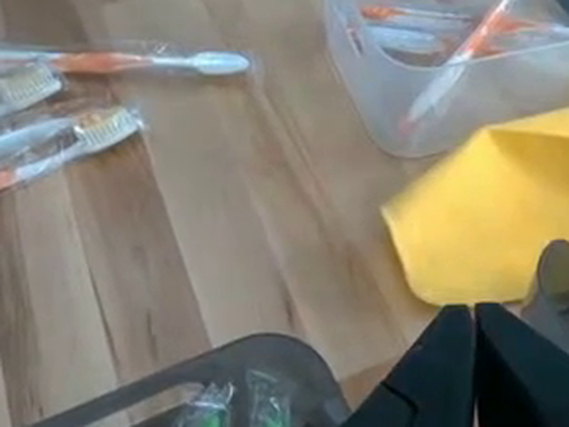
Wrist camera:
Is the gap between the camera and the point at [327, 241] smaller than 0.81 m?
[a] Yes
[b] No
a
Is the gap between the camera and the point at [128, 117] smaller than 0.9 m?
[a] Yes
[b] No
a
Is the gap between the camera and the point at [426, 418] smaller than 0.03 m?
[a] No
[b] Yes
a
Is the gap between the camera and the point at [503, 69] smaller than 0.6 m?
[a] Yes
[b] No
a
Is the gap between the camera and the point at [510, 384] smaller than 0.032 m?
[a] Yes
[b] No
b
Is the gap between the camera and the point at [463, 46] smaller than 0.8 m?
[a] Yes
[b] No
a
